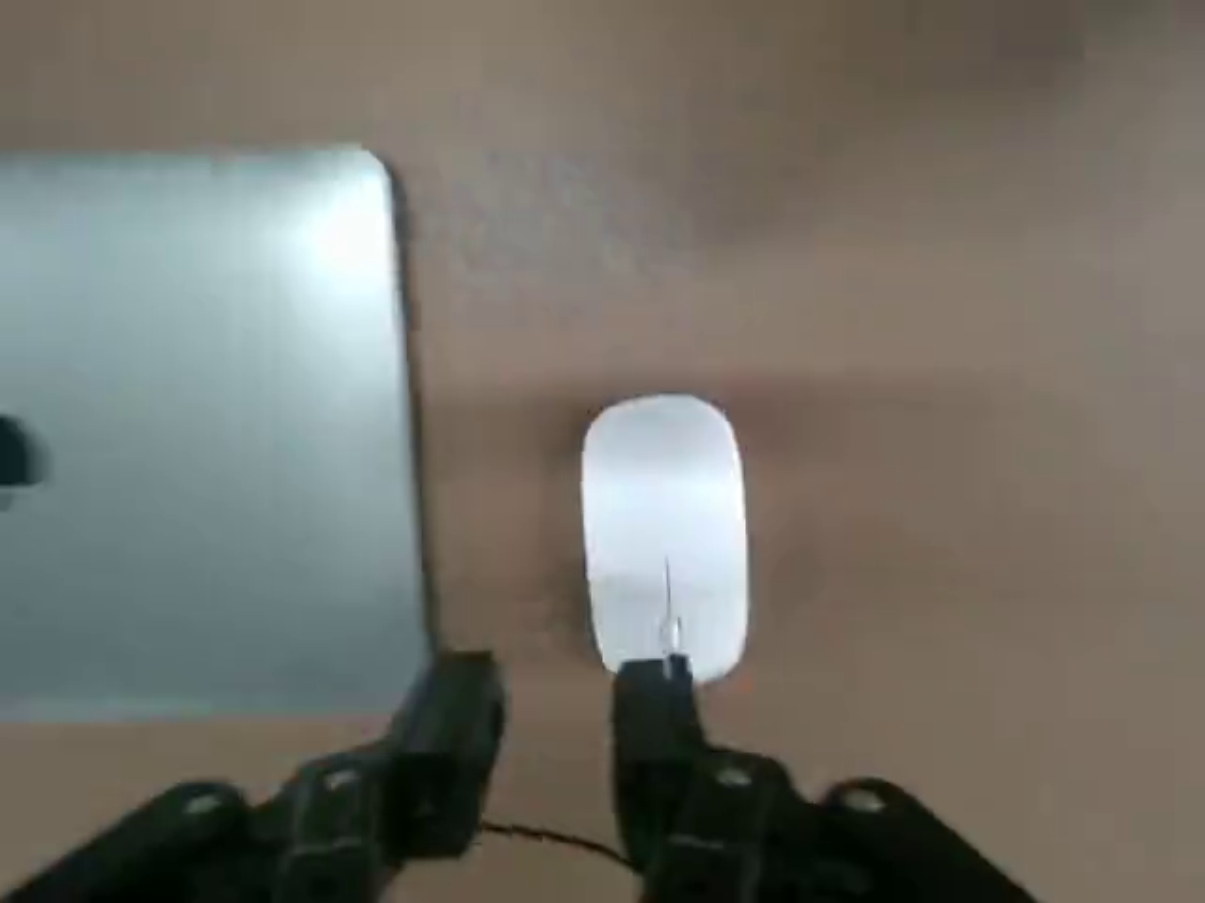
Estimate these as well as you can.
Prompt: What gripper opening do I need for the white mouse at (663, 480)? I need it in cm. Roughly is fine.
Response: About 6 centimeters.

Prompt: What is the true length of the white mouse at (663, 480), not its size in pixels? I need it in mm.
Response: About 94 millimeters.

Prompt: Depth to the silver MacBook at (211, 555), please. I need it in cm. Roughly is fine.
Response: About 27 centimeters.

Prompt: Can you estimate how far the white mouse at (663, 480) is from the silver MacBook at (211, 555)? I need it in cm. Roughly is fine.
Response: About 17 centimeters.

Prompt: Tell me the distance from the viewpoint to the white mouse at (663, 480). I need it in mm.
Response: About 259 millimeters.

